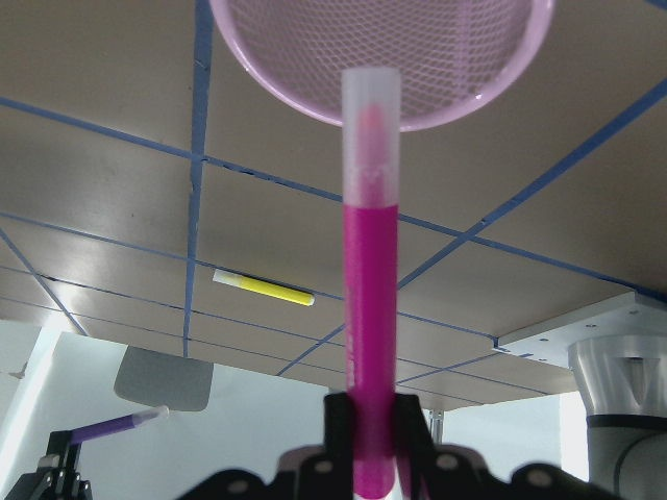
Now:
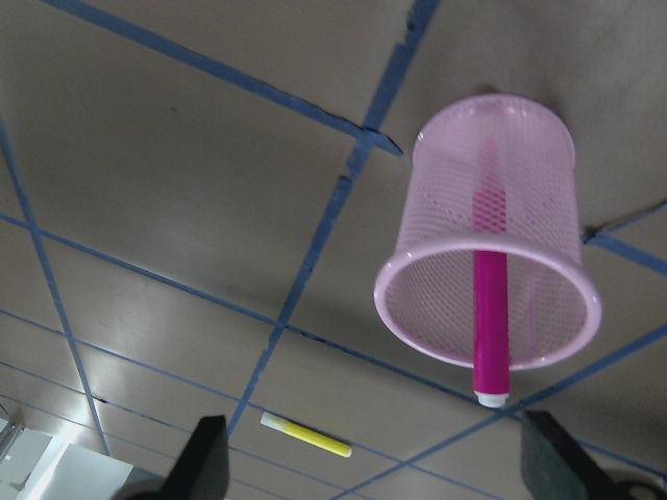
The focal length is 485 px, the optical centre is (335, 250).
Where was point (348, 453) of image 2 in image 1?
[311, 302]
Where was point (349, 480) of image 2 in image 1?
[320, 330]
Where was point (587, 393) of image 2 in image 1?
[553, 199]
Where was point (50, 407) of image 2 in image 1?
[5, 293]
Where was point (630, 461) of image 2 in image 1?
[598, 276]
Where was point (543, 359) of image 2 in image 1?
[478, 98]
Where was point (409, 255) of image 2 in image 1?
out of view
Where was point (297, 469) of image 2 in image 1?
[268, 325]
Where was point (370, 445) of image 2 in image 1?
[332, 291]
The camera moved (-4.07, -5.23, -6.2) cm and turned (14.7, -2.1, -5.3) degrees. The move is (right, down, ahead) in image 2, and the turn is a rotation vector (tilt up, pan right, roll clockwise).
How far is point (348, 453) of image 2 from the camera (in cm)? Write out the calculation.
In image 1: (311, 302)
Lens distortion: small
Without the rotation = (311, 302) rotated by (-14.7, 2.1, 5.3) degrees = (317, 432)
Shift in x = 317 - 348 = -31 px
Pixels from centre = 317 - 335 = -18 px
Depth = (focal length · move right - pixels from centre · move ahead) / shift = (485 · (-4.07) - (-18) · (-6.2)) / (-31) = (-1973.95 - 111.6) / (-31) = -2085.55 / (-31) = 67.3 cm
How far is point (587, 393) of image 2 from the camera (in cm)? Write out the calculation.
In image 1: (553, 199)
Lens distortion: small
Without the rotation = (553, 199) rotated by (-14.7, 2.1, 5.3) degrees = (576, 346)
Shift in y = 346 - 393 = -47 px
Pixels from centre = 346 - 250 = 96 px
Depth = (focal length · move down - pixels from centre · move ahead) / shift = (485 · (-5.23) - 96 · (-6.2)) / (-47) = (-2536.55 - (-595.2)) / (-47) = -1941.35 / (-47) = 41.3 cm
